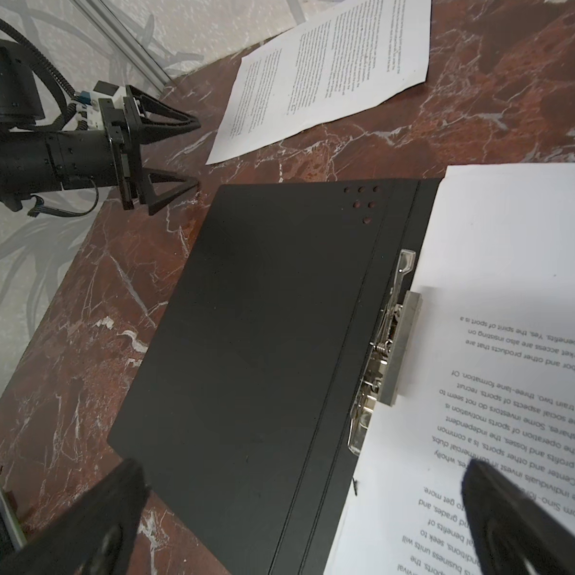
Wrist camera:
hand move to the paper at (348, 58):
right: 6.3 centimetres, up: 14.4 centimetres, forward: 39.2 centimetres
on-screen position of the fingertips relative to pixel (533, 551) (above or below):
above
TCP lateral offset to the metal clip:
right: 6.2 centimetres
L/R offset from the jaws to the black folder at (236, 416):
left: 5.0 centimetres
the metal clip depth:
23.0 centimetres
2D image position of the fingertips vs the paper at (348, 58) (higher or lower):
lower
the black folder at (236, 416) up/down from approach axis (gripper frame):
down: 12.3 centimetres
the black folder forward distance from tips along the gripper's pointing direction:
13.8 centimetres
